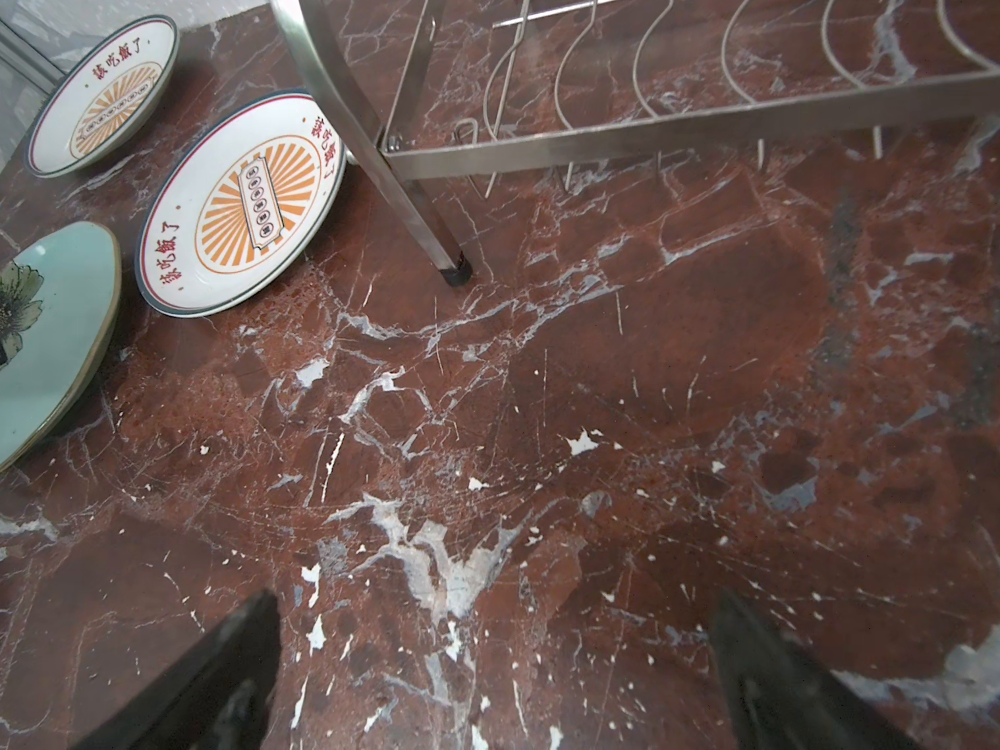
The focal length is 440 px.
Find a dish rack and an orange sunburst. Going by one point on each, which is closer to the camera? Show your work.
Dish rack: pixel (780, 122), depth ≈ 12.5 cm
Orange sunburst: pixel (222, 237), depth ≈ 31.9 cm
Depths: 12.5 < 31.9
Answer: dish rack
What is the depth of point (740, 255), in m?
0.198
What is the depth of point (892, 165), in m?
0.190
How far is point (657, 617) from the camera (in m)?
0.160
